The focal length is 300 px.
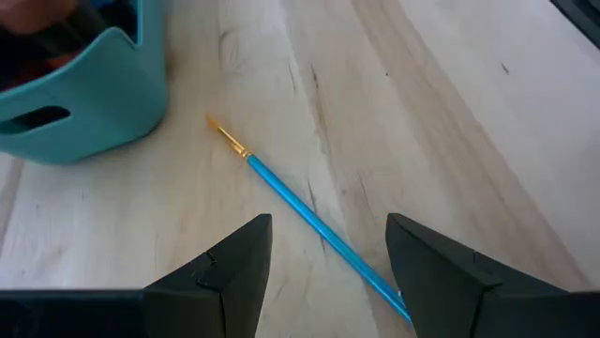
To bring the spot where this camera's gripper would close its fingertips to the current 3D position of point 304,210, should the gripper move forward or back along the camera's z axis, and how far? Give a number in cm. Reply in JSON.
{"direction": "forward", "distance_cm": 2.4}

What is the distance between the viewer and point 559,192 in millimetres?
119

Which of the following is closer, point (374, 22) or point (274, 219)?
point (274, 219)

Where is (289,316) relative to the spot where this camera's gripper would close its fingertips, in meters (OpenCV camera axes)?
(-0.015, 0.038, 0.009)

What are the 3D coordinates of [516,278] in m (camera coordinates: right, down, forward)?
(0.044, 0.022, 0.062)

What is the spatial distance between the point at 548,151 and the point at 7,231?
270mm

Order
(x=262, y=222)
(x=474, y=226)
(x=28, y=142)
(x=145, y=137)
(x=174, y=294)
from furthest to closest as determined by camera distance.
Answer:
1. (x=145, y=137)
2. (x=28, y=142)
3. (x=474, y=226)
4. (x=262, y=222)
5. (x=174, y=294)

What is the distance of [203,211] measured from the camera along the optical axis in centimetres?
14.6

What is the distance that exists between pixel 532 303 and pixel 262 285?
67mm

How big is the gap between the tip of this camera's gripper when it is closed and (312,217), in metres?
0.023

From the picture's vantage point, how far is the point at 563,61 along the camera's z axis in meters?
0.145

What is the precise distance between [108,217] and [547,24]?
0.249 meters

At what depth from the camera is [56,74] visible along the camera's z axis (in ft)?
0.381

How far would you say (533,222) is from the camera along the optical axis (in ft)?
0.383

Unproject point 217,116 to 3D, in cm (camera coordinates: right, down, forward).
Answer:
(-4.8, -3.1, 17.1)

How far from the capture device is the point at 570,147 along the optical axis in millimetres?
126

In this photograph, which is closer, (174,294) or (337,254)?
(174,294)

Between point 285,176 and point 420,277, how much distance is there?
80mm

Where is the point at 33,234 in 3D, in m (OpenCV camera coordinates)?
(-0.143, 0.033, 0.159)

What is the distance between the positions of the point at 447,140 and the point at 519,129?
1.23 inches

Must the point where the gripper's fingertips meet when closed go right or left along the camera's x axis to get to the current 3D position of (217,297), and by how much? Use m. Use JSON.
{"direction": "left", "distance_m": 0.026}

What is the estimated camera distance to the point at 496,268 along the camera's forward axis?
0.066 m

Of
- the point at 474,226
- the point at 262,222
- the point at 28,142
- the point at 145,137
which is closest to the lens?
the point at 262,222

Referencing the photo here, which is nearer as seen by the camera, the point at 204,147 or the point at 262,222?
the point at 262,222

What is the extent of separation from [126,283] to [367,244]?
0.110m

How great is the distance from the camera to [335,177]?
0.141 meters

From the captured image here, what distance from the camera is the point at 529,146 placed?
0.426ft
